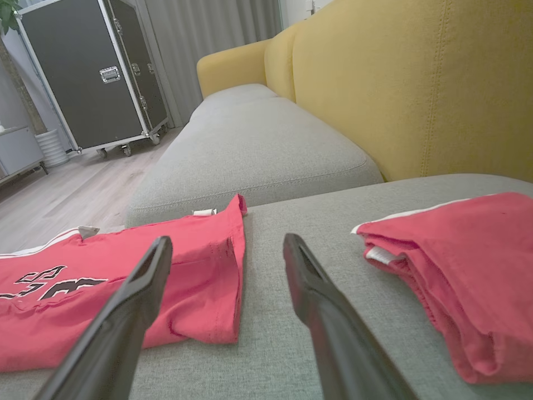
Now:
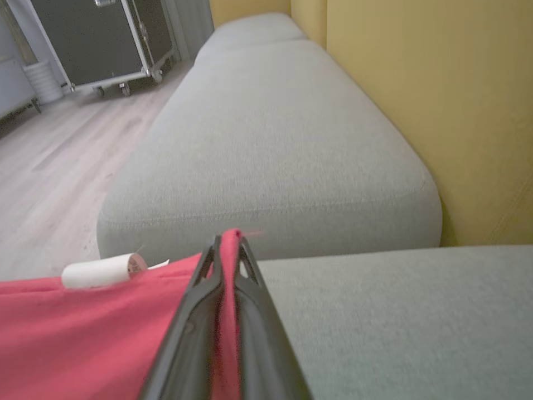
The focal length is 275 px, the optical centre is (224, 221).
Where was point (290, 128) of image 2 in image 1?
[269, 141]
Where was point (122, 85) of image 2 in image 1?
[124, 146]
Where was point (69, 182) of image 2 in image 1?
[80, 222]
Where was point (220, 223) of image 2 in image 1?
[223, 199]
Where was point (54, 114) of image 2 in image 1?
[61, 174]
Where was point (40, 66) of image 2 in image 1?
[49, 134]
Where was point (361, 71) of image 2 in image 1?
[321, 110]
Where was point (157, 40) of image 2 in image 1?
[154, 110]
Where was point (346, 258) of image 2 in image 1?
[311, 194]
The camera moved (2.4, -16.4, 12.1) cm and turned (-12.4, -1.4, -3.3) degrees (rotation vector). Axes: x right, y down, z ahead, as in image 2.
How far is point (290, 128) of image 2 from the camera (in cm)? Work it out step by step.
In image 1: (269, 141)
Lens distortion: small
Without the rotation = (269, 141) rotated by (12.4, 1.4, 3.3) degrees = (287, 74)
Parallax in y = 74 - 128 = -54 px
Pixels from centre = 74 - 221 = -147 px
Depth = (focal length × move down - pixels from centre × move ahead) / parallax = (275 × (-16.4) - (-147) × 12.1) / (-54) = (-4510 - (-1778.7)) / (-54) = -2731.3 / (-54) = 50.6 cm
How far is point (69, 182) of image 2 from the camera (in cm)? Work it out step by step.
In image 1: (80, 222)
Lens distortion: small
Without the rotation = (80, 222) rotated by (12.4, 1.4, 3.3) degrees = (87, 154)
Parallax in y = 154 - 182 = -28 px
Pixels from centre = 154 - 221 = -67 px
Depth = (focal length × move down - pixels from centre × move ahead) / parallax = (275 × (-16.4) - (-67) × 12.1) / (-28) = (-4510 - (-810.7)) / (-28) = -3699.3 / (-28) = 132.1 cm
